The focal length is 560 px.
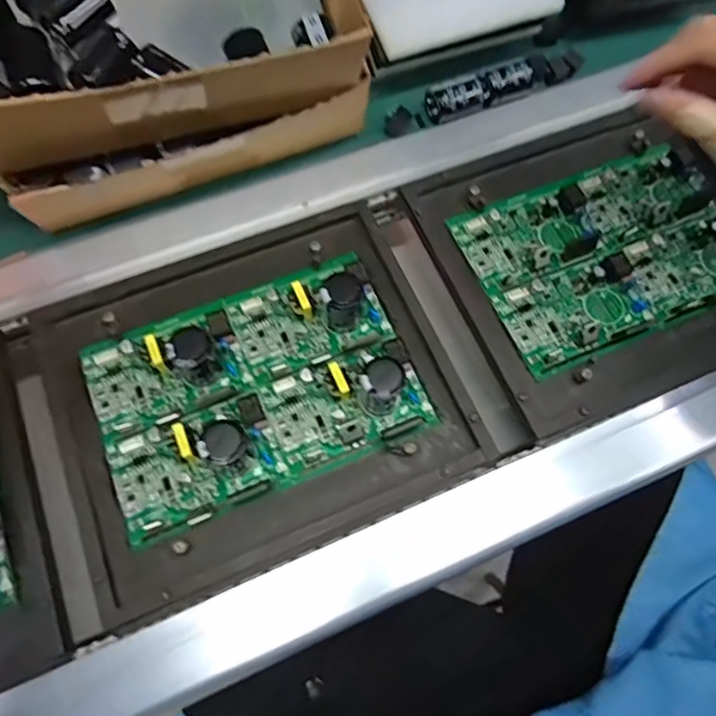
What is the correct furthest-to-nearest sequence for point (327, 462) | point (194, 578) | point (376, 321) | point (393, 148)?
point (393, 148) > point (376, 321) > point (327, 462) > point (194, 578)

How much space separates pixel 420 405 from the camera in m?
0.402

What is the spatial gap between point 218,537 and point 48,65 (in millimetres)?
325

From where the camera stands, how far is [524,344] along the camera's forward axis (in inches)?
16.66

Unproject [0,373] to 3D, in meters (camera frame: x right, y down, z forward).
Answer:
(-0.251, 0.011, 0.396)

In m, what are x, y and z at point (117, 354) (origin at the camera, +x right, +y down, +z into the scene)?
(-0.176, -0.002, 0.411)

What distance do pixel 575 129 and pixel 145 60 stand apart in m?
0.351

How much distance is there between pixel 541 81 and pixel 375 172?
177 mm

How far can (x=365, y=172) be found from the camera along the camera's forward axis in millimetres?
478

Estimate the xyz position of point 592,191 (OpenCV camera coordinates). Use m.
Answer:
(0.199, -0.141, 0.477)

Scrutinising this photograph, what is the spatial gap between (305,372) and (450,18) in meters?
0.375

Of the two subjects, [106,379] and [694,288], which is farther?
[694,288]

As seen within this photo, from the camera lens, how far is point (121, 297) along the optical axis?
424 millimetres

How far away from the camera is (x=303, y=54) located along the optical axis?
0.362 m

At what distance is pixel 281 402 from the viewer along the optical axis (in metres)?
0.402

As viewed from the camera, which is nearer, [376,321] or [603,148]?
[376,321]

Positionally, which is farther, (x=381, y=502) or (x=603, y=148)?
(x=603, y=148)

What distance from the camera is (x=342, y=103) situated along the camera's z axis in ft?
1.427

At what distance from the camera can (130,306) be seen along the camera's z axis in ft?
1.379

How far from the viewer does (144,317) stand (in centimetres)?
42.0

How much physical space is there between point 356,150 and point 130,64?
0.189 metres

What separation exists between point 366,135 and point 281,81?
0.420ft

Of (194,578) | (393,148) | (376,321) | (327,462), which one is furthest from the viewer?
(393,148)
